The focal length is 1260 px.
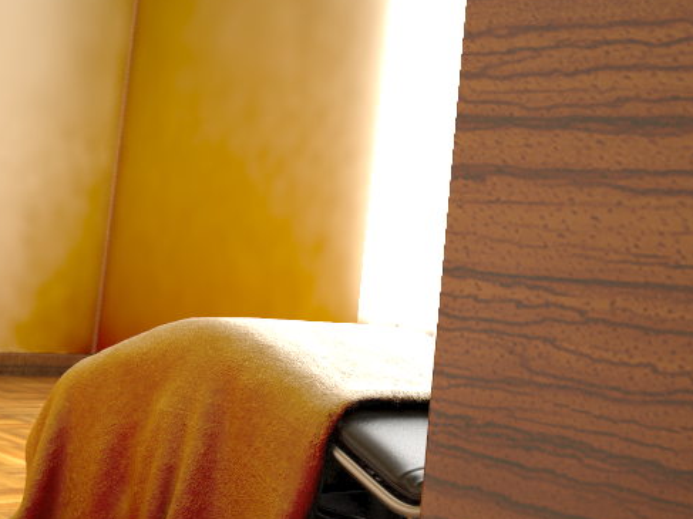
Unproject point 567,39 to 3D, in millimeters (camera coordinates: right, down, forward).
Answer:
(41, -41, 233)

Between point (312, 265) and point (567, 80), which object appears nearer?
point (567, 80)

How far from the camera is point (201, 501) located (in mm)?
2244

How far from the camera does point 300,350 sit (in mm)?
2276

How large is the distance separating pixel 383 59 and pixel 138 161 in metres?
1.50

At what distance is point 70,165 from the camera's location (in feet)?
18.4

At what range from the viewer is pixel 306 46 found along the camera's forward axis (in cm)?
498

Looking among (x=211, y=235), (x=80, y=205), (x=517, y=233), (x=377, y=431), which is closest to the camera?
(x=517, y=233)

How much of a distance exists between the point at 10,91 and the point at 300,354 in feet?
11.5

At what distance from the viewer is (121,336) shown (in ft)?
18.6

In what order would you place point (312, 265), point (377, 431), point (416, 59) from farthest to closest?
1. point (312, 265)
2. point (416, 59)
3. point (377, 431)

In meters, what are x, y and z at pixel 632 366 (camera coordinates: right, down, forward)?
(0.05, 0.02, 0.22)

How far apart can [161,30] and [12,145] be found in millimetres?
860

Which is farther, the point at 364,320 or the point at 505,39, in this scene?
the point at 364,320

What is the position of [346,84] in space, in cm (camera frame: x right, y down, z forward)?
(0, -67, 481)

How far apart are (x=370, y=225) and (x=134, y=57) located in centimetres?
181

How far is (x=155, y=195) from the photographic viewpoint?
557 cm

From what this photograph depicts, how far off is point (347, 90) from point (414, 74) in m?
0.42

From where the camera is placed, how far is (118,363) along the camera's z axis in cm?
248

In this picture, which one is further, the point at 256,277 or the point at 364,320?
the point at 256,277

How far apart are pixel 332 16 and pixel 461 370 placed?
475 cm

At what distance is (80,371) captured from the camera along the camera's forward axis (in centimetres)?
257

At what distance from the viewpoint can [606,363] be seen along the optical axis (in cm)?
22
